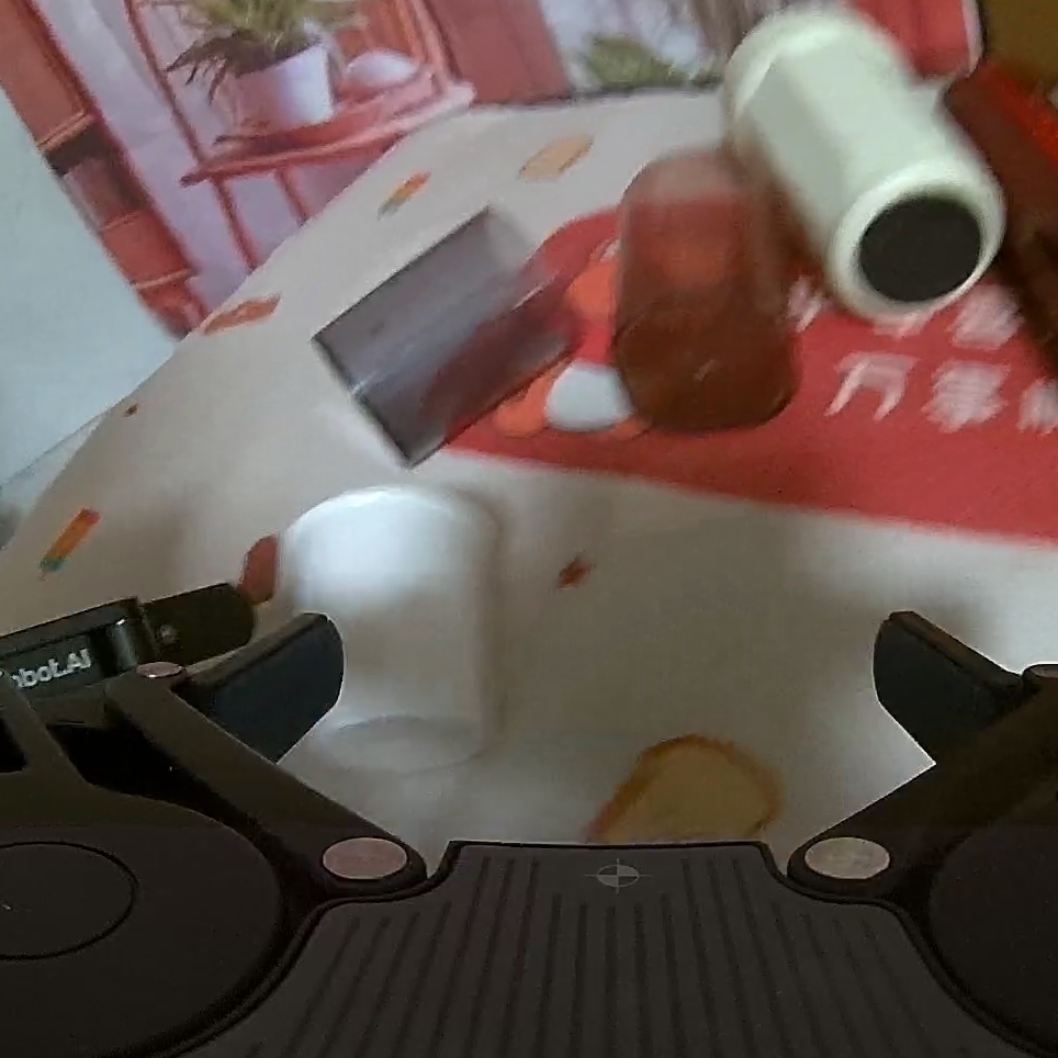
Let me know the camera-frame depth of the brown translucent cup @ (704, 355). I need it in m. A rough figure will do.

0.27

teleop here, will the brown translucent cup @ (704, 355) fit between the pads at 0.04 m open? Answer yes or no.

No.

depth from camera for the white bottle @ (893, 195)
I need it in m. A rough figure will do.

0.26

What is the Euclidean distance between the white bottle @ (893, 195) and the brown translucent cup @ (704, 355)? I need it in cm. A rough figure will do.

9

